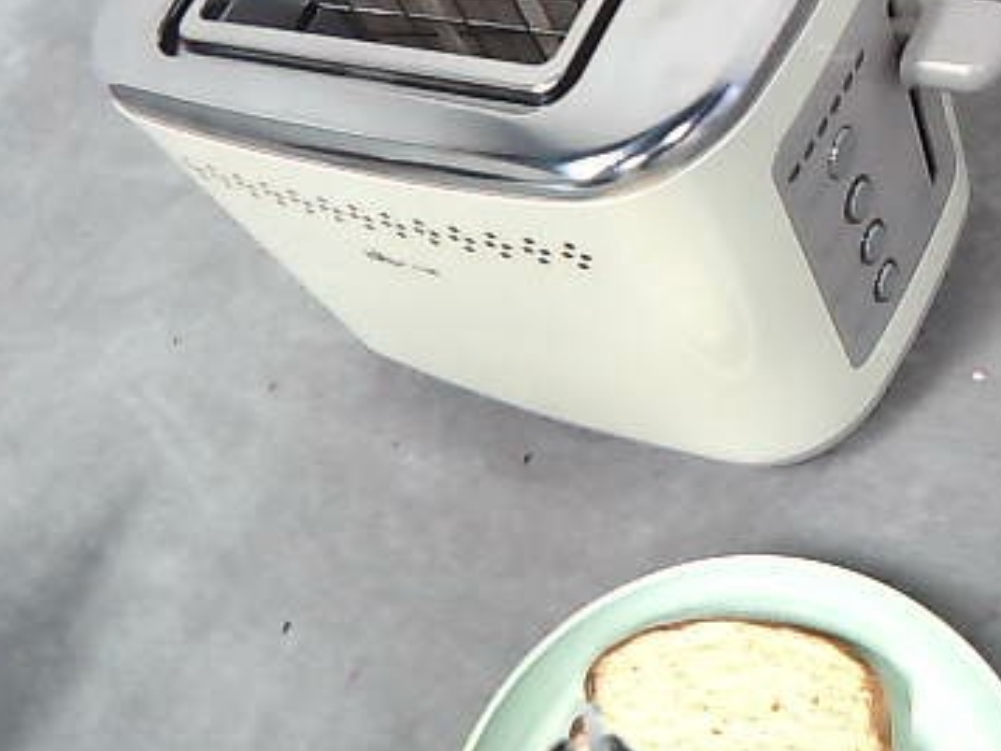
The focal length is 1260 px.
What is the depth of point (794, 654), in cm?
41.0
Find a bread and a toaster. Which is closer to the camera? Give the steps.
Bread: at (758, 721), depth ≈ 41.1 cm
Toaster: at (615, 169), depth ≈ 31.1 cm
Compare the depths: 31.1 < 41.1
Closer: toaster
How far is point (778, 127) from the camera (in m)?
0.321
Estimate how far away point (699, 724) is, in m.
0.420
